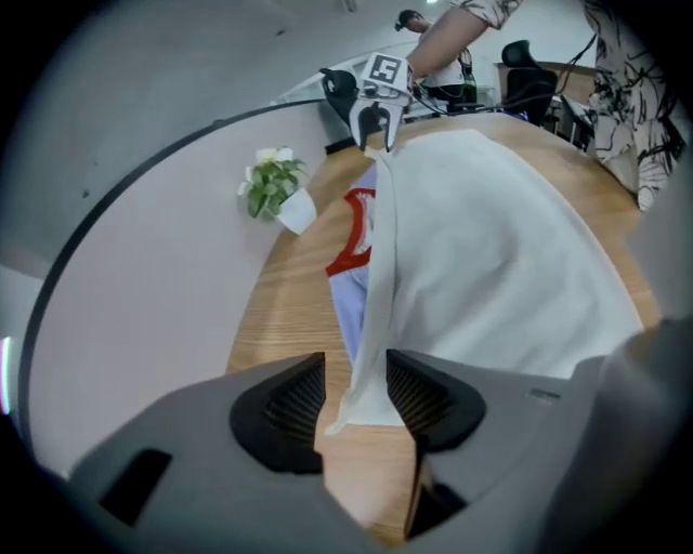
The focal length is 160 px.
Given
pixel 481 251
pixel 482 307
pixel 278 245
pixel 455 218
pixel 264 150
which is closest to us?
pixel 482 307

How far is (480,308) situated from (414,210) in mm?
140

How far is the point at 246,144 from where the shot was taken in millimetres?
238

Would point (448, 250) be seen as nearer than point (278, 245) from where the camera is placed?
Yes

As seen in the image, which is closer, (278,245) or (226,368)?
(226,368)

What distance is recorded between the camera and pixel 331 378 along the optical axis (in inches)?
5.12

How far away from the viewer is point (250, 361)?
0.169 metres

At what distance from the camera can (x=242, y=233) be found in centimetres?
23.9

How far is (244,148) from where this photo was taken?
0.771 feet

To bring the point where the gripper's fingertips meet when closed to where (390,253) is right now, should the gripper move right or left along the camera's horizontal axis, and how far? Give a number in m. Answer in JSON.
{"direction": "right", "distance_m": 0.031}

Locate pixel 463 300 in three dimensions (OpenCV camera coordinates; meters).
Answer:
(0.090, 0.022, 0.117)

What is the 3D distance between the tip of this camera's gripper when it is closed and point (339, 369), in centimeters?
4.4

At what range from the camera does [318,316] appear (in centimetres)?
17.2

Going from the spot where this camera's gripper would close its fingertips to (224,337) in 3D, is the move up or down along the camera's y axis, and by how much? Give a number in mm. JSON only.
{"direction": "down", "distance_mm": 36}

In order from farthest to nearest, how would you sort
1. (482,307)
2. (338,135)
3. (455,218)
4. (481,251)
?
(338,135), (455,218), (481,251), (482,307)

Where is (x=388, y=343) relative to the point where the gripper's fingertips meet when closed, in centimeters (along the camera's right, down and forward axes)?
(2.1, 0.3, 1.5)

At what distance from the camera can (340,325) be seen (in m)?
0.154

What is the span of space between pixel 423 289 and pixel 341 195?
0.266 m

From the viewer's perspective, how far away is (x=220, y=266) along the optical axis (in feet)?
0.651

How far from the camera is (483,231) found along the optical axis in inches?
5.51

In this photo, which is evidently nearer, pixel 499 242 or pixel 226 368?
pixel 499 242

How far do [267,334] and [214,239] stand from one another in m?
0.157

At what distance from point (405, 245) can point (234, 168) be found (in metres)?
0.311

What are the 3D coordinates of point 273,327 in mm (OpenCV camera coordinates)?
(-99, 67, 187)

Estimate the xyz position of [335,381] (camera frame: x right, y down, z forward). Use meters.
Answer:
(-0.016, 0.094, 0.127)

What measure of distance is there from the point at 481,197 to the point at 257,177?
1.004ft

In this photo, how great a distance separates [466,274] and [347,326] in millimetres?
118
